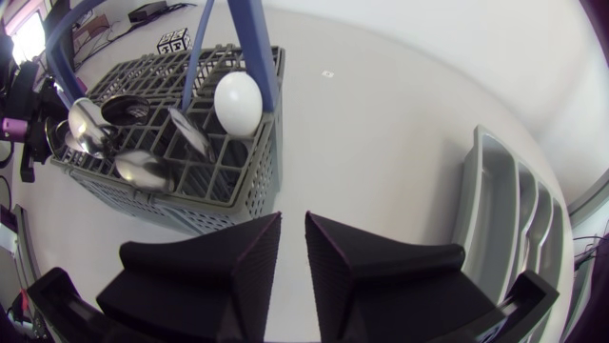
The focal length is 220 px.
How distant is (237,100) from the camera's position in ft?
0.42

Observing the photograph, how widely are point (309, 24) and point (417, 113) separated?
36.5 centimetres

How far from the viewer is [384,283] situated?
39mm

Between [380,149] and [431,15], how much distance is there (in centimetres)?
41.2

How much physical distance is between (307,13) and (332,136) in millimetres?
477

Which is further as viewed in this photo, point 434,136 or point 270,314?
point 434,136

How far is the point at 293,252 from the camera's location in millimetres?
195

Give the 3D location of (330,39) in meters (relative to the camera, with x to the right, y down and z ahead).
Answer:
(0.079, -0.274, 0.431)

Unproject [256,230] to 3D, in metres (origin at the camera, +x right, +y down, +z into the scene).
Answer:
(-0.014, 0.024, 0.072)

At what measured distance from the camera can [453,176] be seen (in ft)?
0.80

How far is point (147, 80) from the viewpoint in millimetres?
176

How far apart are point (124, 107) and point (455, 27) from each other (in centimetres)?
63.3

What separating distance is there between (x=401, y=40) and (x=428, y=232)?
49.0 cm

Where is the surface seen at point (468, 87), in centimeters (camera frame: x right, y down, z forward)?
(41.7, -17.7, 37.7)

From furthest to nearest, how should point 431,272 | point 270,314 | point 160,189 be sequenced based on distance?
point 270,314 > point 160,189 > point 431,272

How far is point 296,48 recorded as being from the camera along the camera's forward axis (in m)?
0.40

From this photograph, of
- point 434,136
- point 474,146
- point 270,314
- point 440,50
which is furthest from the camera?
point 440,50

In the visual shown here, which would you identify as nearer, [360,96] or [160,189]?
[160,189]

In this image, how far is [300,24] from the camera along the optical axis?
0.48 m

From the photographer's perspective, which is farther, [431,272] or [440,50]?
[440,50]

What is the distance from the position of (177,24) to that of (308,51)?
506 millimetres

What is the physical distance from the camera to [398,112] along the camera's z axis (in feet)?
1.00

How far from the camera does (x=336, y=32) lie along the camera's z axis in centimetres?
45.5
